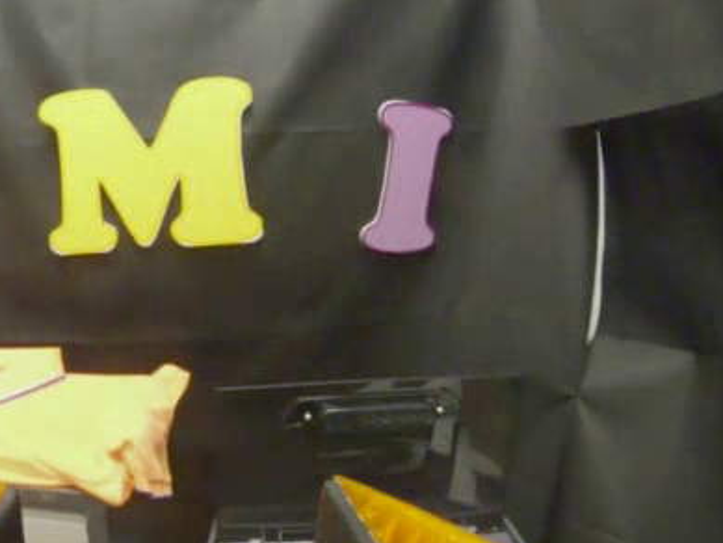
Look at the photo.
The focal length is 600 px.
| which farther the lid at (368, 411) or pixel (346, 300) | pixel (346, 300) |
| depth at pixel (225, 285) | 94 cm |
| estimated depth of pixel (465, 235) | 102 cm |
